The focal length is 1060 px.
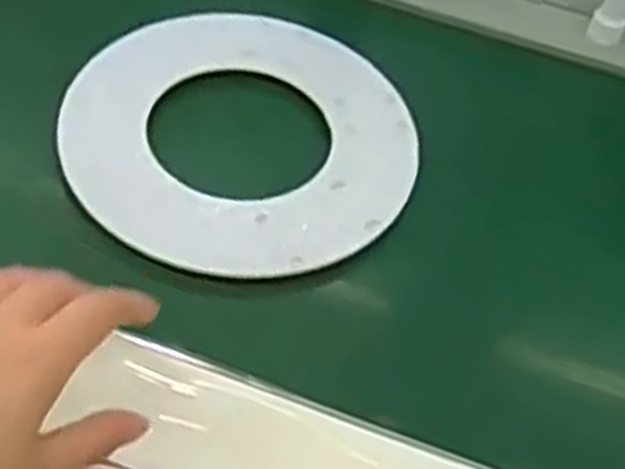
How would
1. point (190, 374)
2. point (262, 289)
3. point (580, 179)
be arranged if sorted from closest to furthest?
point (190, 374), point (262, 289), point (580, 179)

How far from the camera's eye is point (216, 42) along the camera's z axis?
2.005 ft

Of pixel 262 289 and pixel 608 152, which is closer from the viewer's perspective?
pixel 262 289

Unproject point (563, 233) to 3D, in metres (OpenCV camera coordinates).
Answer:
(0.135, -0.001, 0.583)

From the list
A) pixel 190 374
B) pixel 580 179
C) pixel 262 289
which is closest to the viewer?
pixel 190 374

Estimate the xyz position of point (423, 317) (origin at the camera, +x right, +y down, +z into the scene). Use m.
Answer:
(0.057, 0.043, 0.558)

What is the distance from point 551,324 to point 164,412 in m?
0.211

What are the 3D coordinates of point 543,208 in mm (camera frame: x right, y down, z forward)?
(126, -15, 591)

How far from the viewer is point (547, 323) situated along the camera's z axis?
56.1cm

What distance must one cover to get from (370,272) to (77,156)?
0.168 m

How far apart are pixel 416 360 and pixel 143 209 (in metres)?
0.161

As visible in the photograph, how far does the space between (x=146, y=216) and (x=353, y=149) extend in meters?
0.122

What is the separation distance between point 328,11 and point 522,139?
0.160 metres

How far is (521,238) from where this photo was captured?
22.81 inches

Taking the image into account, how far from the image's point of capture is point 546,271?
0.571 m

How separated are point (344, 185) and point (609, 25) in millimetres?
220

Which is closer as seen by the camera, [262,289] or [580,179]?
[262,289]

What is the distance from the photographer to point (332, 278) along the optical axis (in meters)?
0.555

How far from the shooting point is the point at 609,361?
55.5cm

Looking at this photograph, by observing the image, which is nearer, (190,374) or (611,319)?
(190,374)

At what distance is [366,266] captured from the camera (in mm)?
563

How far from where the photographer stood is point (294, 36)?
61.5 centimetres

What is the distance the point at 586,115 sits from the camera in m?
0.639
